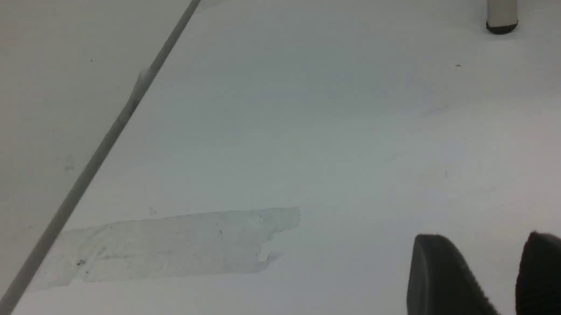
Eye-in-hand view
Along the camera's viewing axis, the bare white table located at (326, 140) is 34.6 cm out.
The point at (28, 279) has a depth from the camera of 33.7 cm.
The photo places the point at (204, 264) at a depth of 30.2 cm.
